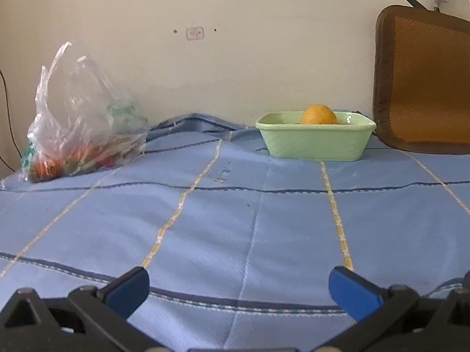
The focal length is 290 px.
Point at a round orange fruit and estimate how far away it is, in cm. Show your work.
Pixel: (317, 114)
Edge pixels: (301, 114), (335, 114)
Apparent span = 335 - 301 = 34 px
Actual span ≈ 5.5 cm
Depth = focal length × actual span / apparent span = 290 × 5.5 / 34 = 46.9 cm
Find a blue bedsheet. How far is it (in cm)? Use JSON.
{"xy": [255, 216], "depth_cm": 26.4}
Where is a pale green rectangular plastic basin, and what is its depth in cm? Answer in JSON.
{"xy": [315, 140], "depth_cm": 36.4}
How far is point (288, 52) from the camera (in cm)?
47.7
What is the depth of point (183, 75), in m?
0.506
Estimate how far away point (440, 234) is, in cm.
20.7
